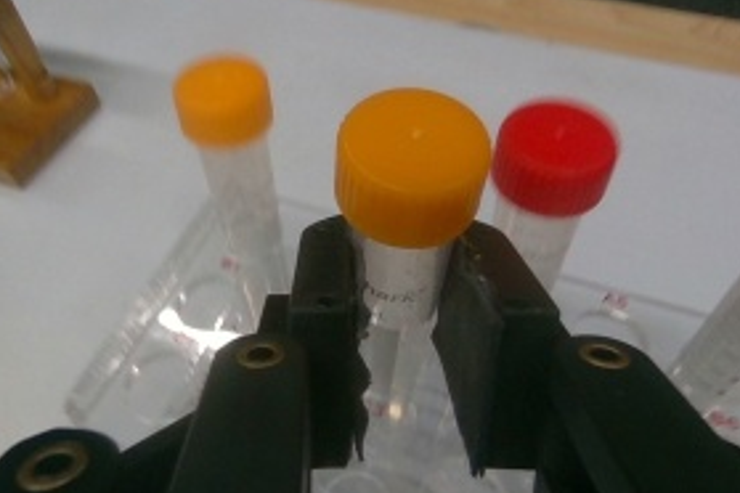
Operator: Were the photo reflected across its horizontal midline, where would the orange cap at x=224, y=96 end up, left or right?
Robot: left
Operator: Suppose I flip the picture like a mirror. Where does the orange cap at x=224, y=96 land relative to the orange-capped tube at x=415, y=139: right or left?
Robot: right
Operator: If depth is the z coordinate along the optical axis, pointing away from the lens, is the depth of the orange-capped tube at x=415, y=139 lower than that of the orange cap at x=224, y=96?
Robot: yes
